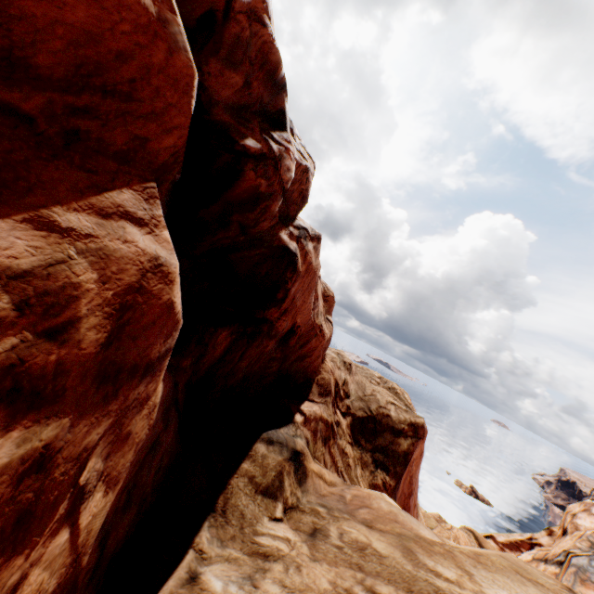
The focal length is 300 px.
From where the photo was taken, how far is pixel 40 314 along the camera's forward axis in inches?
103

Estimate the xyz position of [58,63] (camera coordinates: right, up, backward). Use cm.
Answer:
(-240, 235, -299)

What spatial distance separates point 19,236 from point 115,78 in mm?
2202

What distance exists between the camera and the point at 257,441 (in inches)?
327

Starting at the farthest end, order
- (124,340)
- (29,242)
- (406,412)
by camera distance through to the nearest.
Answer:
(406,412)
(124,340)
(29,242)

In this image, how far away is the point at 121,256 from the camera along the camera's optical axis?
3441mm

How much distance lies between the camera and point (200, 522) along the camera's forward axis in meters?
5.82

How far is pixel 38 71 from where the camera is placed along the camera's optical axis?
2900 mm

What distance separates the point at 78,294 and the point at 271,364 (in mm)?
8704

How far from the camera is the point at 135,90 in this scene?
3684 mm

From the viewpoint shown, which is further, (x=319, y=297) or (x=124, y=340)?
(x=319, y=297)

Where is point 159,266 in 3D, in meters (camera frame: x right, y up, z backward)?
(-1.84, 0.40, -3.97)

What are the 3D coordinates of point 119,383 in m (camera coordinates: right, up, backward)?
(-2.16, -1.05, -3.61)

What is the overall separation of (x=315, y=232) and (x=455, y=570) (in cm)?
965

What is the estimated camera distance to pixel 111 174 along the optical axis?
12.3ft

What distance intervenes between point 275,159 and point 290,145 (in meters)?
1.53

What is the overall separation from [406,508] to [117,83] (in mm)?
17750

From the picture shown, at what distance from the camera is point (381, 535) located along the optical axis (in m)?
6.45

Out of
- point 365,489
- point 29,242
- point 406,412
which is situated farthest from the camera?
point 406,412

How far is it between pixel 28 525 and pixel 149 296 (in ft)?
7.76

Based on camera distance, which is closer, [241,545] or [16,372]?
[16,372]

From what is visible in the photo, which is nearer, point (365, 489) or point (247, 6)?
point (247, 6)

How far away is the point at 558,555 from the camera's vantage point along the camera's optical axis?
23.0m
